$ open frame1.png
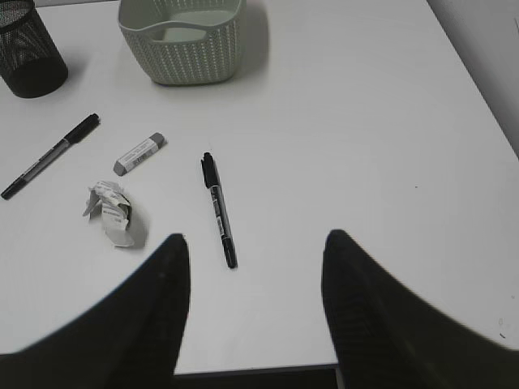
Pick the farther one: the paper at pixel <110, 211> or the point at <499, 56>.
The point at <499, 56>, it's more distant.
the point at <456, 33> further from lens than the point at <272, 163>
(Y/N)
Y
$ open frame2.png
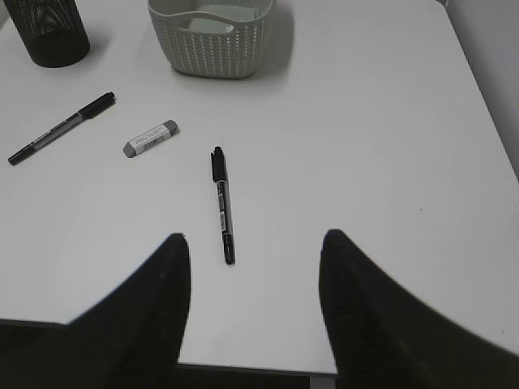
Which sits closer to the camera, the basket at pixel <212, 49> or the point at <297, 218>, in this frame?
The closer one is the point at <297, 218>.
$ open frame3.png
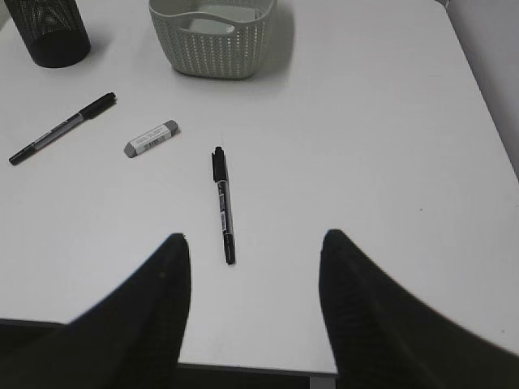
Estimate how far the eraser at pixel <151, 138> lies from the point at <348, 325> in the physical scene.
Straight line: 386 mm.
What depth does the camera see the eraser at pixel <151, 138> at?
Approximately 443 mm.
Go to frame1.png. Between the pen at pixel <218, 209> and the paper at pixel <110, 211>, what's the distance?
Close to 101 mm.
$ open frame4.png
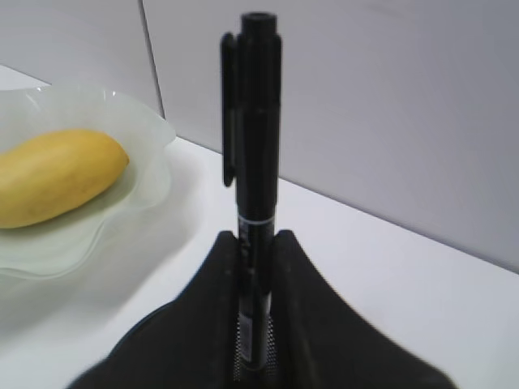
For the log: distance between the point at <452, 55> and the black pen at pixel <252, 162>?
Close to 175 mm.
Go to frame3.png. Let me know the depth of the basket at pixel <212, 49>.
The depth is 478 mm.
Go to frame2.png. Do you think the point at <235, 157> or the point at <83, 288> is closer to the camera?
The point at <83, 288> is nearer.
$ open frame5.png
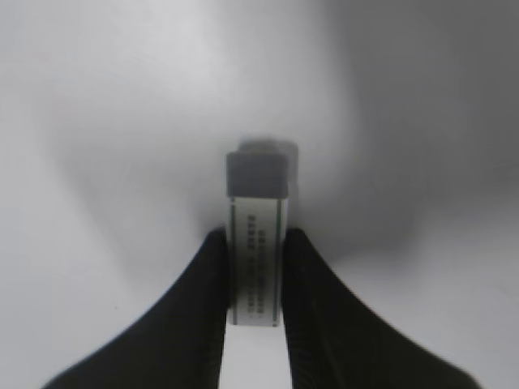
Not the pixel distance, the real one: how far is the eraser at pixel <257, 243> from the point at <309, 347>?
That's roughly 32 mm.
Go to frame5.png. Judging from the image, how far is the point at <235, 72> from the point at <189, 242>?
My estimate is 49 mm.
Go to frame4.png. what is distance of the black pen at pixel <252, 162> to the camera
The depth is 94 mm.
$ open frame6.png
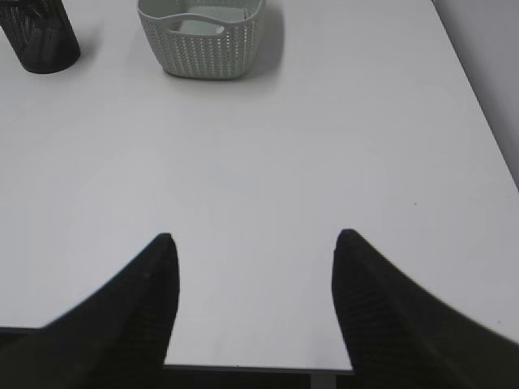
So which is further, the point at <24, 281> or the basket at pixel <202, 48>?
That's the basket at pixel <202, 48>.
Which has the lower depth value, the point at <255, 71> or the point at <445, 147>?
It's the point at <445, 147>.
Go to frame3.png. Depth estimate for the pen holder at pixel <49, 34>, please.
Roughly 497 mm.
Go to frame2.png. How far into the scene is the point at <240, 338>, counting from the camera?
Looks like 324 mm.
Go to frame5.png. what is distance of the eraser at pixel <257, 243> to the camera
It's 103 mm away.
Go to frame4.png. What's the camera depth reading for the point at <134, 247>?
It's 292 mm away.
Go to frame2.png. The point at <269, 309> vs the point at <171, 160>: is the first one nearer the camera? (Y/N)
Y
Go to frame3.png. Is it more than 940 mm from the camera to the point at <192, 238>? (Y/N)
N
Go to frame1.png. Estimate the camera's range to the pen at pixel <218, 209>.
Roughly 392 mm.
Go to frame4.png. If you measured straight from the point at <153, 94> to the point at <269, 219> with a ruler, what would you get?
About 313 mm.
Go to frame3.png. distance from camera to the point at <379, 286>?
The camera is 86 mm from the point at <379, 286>.
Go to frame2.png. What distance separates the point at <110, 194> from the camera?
Somewhere near 407 mm.
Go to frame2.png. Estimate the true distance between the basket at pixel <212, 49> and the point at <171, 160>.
I'd say 147 mm.
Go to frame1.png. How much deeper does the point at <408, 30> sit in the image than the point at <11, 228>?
About 162 mm further away.
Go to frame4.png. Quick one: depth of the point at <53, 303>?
I'd estimate 257 mm.
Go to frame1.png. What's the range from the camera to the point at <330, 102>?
The camera is 490 mm from the point at <330, 102>.
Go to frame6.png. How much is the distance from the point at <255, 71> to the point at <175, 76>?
104 mm
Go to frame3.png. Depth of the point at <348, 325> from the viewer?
It's about 93 mm away.
